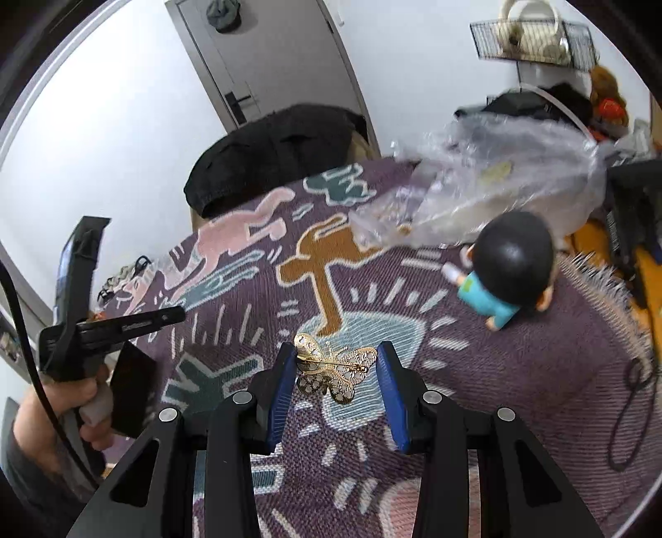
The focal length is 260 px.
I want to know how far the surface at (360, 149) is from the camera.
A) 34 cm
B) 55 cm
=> B
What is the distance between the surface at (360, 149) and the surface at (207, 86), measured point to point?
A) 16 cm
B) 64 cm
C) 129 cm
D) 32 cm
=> C
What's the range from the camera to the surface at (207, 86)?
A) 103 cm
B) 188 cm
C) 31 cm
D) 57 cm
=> A
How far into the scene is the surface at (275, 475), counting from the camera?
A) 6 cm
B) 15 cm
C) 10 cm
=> B
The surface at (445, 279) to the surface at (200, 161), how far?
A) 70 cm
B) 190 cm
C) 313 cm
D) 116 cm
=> A
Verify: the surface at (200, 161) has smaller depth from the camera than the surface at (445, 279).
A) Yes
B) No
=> B
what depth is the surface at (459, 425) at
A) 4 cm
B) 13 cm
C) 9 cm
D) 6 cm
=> D
